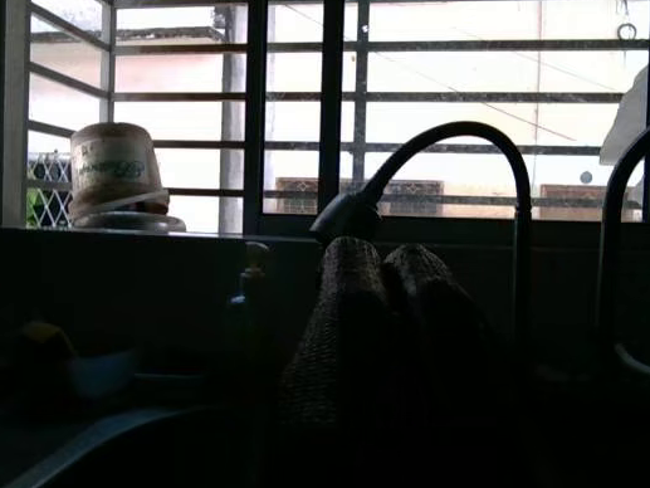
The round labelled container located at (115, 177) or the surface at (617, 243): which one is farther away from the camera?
Looks like the round labelled container located at (115, 177).
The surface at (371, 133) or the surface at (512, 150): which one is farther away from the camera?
Looks like the surface at (371, 133).
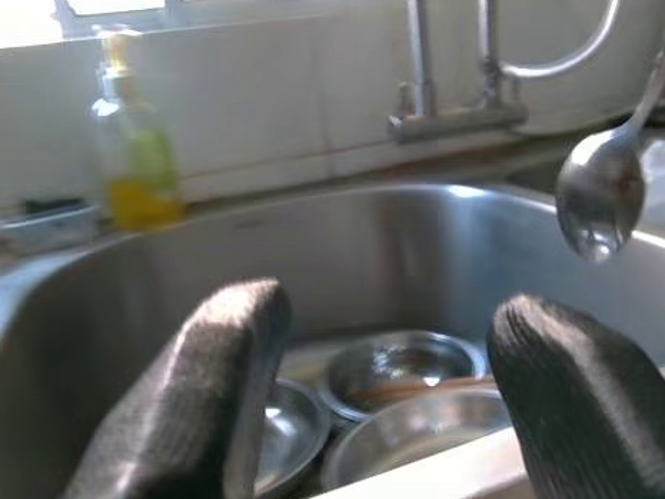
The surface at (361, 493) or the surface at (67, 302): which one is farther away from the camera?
Looks like the surface at (67, 302).
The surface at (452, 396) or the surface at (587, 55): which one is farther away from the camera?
Looks like the surface at (587, 55).
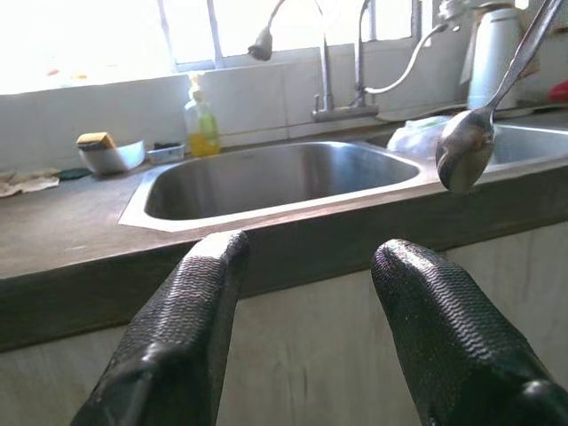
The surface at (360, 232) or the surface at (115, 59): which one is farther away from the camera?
Looks like the surface at (115, 59).
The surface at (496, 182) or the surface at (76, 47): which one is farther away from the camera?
Looks like the surface at (76, 47).
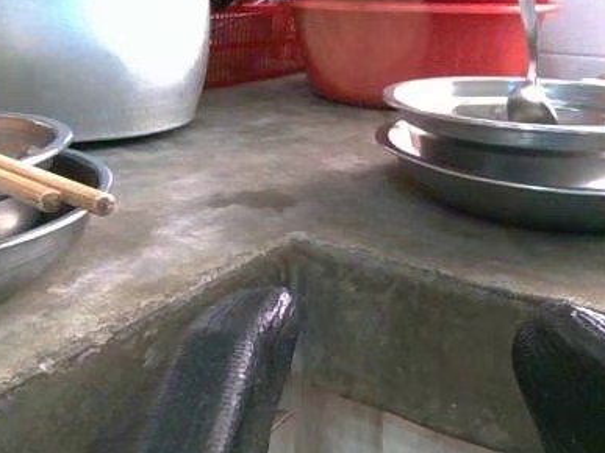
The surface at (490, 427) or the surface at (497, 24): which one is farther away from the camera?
Looks like the surface at (497, 24).
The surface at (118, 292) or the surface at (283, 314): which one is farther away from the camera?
Looks like the surface at (118, 292).
